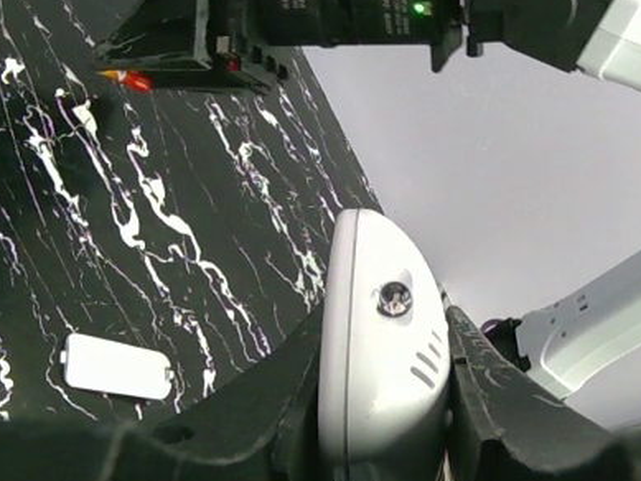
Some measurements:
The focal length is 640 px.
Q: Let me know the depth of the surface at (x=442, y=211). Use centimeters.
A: 84.2cm.
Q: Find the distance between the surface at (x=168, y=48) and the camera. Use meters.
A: 0.374m.
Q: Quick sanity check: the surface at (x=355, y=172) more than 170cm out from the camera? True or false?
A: False.
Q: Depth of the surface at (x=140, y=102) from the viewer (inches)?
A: 18.2in.
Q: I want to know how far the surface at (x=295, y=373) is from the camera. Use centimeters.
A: 10.0cm.
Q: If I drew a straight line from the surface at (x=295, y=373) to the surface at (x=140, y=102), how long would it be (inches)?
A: 15.7in.
